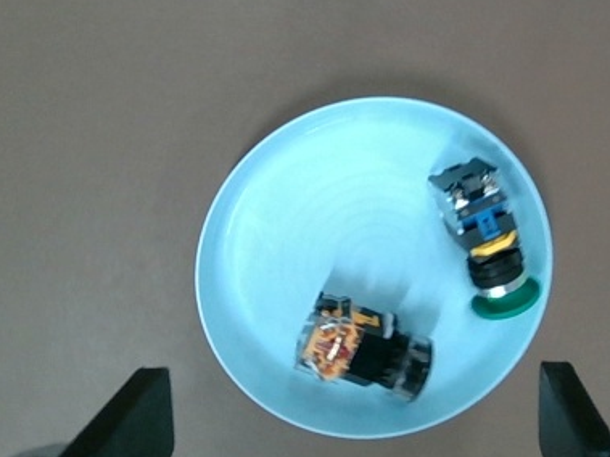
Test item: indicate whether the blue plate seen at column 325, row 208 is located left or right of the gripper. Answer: Left.
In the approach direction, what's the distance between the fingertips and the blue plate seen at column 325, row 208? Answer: 0.166 meters.
